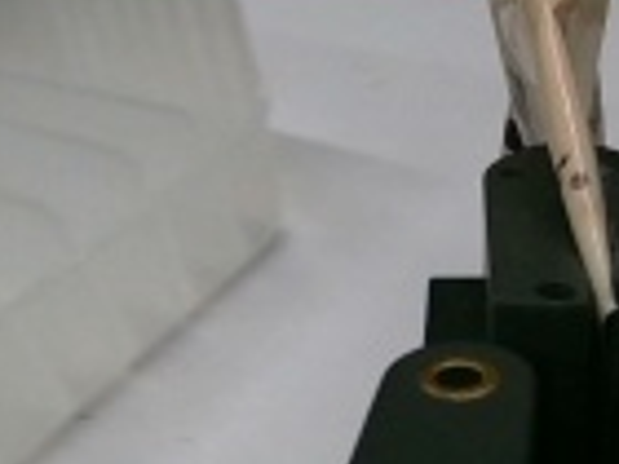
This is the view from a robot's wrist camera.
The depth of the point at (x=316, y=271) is 334 mm.
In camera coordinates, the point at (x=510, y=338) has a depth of 79 mm.
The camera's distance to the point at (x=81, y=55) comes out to 383 mm.
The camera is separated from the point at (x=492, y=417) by 69 mm.
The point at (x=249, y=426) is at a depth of 283 mm.
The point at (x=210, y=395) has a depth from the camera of 297 mm.
